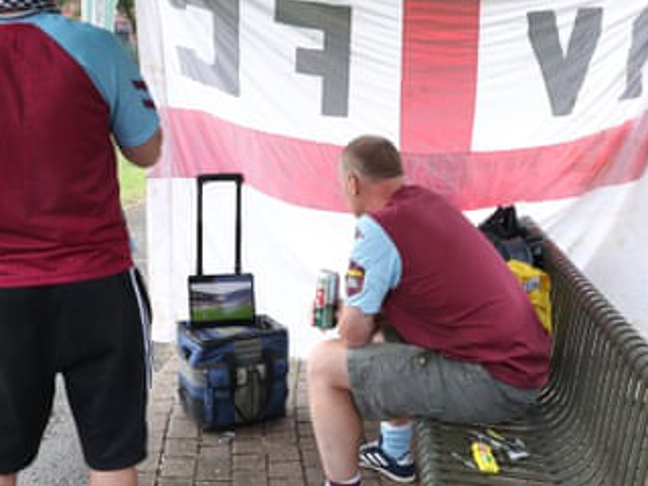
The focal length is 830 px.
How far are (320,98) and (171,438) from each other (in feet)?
6.25

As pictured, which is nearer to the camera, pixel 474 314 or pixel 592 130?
pixel 474 314

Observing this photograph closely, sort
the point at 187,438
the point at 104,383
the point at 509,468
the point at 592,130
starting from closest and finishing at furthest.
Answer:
1. the point at 104,383
2. the point at 509,468
3. the point at 187,438
4. the point at 592,130

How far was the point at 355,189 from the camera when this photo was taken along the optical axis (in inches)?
114

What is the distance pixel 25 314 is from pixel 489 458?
1548 mm

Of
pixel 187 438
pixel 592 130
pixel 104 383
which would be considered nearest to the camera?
pixel 104 383

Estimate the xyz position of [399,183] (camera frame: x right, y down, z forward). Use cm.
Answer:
(26, -21, 290)

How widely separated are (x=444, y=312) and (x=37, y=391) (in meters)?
1.33

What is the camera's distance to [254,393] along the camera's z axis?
3.91 m

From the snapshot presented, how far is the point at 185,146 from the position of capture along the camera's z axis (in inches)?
170

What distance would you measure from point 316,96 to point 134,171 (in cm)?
804

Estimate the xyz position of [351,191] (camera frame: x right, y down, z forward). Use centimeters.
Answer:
(9, -18, 291)

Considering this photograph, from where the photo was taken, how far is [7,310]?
6.96 feet

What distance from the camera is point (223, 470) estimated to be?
11.8 feet

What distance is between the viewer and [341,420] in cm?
295

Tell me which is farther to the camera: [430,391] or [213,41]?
[213,41]

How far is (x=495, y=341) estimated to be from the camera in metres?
2.80

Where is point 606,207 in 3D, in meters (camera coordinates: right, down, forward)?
(1.54, -0.19, 4.61)

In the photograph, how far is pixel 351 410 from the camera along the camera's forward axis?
116 inches

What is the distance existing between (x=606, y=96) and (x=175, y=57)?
7.56 feet

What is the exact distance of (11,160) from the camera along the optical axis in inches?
80.5

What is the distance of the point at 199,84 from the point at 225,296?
113 cm

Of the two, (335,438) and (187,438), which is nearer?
(335,438)
